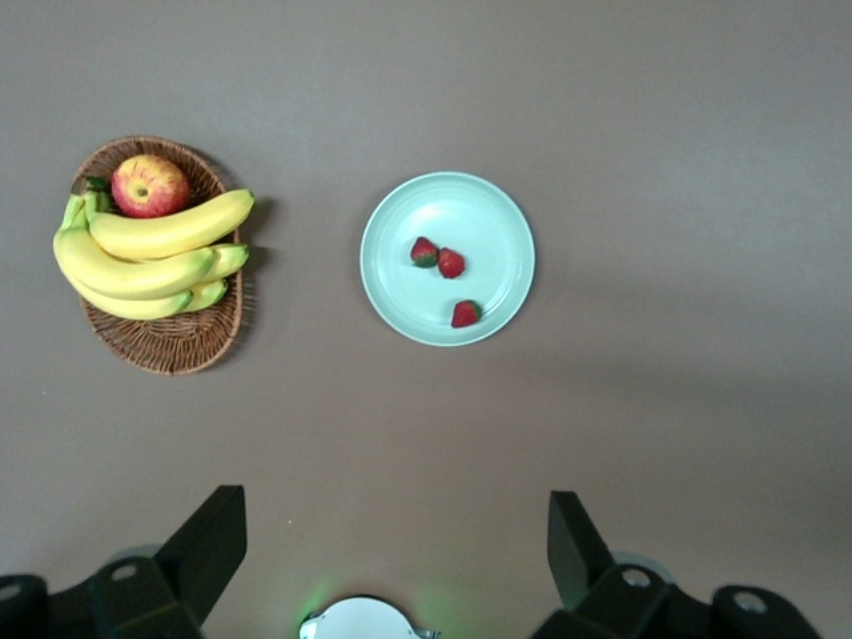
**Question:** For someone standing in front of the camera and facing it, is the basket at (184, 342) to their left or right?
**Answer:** Right.

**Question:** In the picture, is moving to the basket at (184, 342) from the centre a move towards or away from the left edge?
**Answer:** Towards.

